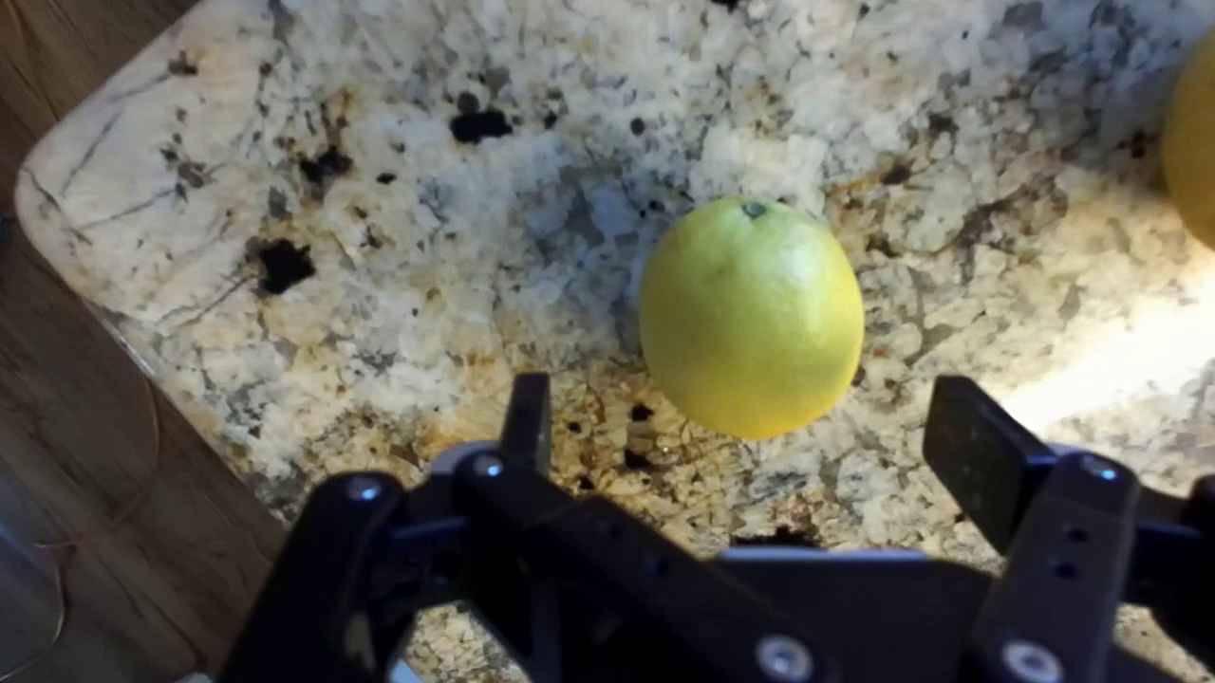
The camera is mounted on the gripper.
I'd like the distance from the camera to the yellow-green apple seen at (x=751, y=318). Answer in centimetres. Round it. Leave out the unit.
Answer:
16
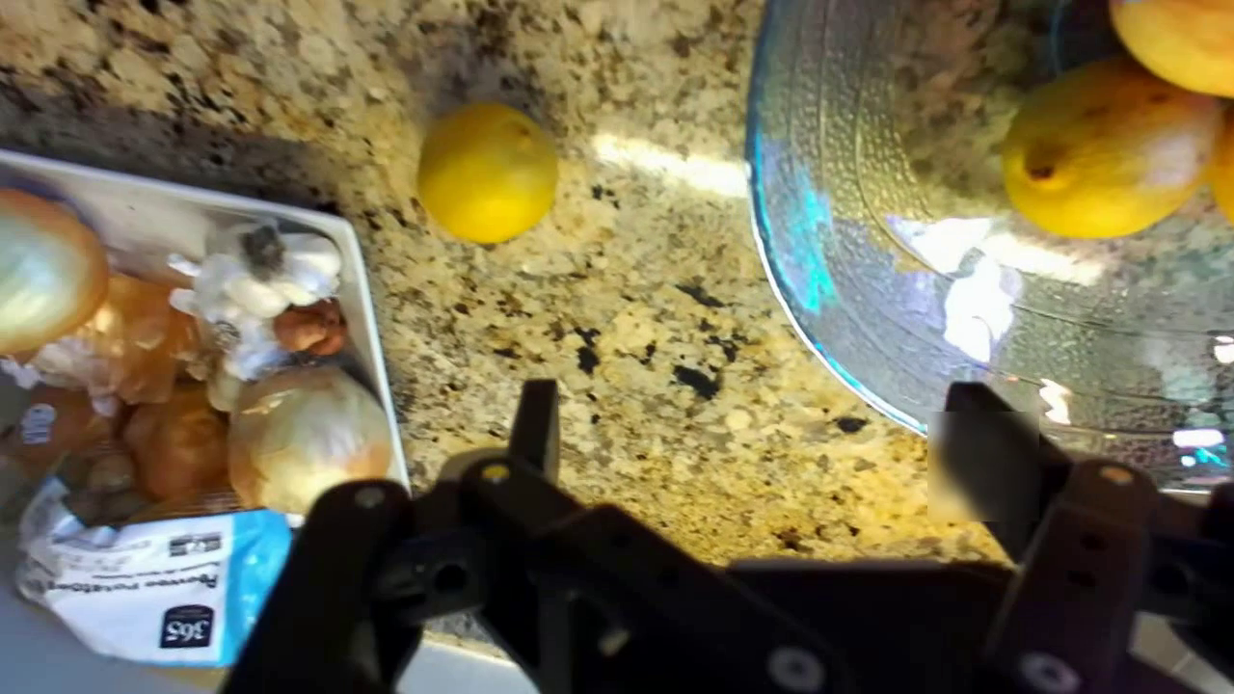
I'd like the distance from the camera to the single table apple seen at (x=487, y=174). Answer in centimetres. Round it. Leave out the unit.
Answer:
28
